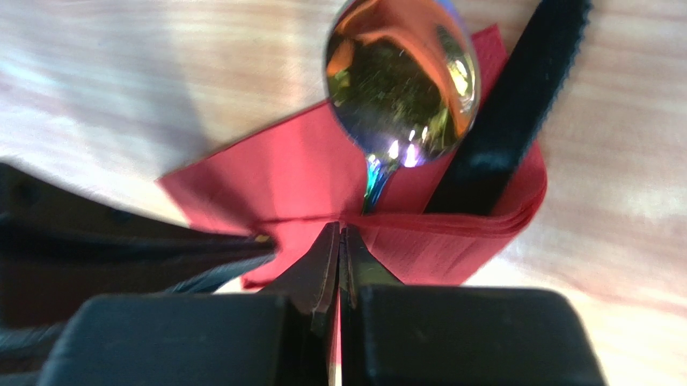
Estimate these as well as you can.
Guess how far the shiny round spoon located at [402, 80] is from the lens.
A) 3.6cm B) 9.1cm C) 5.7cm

B)

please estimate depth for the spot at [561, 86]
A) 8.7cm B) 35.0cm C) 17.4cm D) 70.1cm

A)

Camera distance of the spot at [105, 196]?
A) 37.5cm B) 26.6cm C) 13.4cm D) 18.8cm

B)

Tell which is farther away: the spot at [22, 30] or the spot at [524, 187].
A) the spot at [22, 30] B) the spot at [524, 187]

A)

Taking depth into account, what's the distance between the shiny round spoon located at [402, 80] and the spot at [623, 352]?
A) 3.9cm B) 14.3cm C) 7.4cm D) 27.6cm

B)

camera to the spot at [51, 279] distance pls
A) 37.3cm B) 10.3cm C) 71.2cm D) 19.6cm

B)

